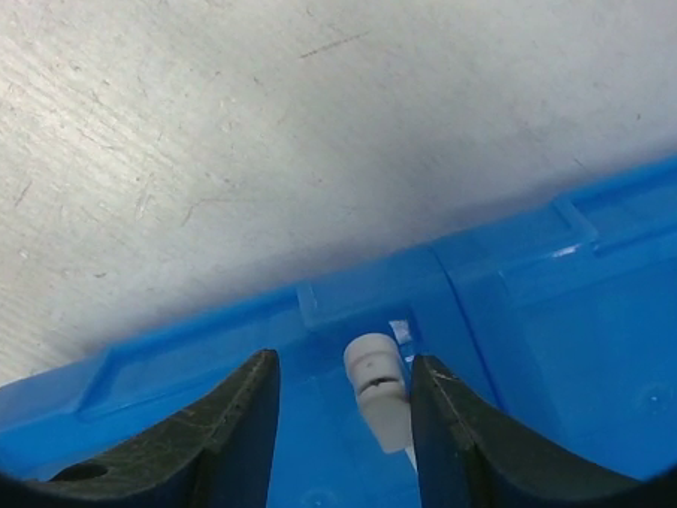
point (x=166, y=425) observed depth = 94 mm
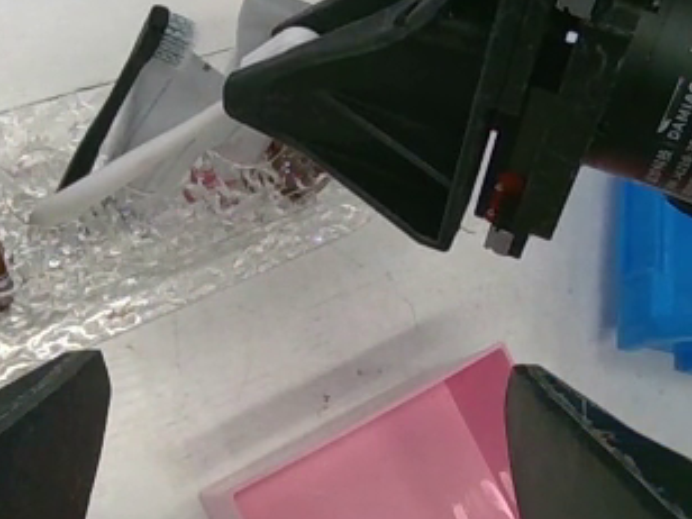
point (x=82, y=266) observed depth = 431 mm
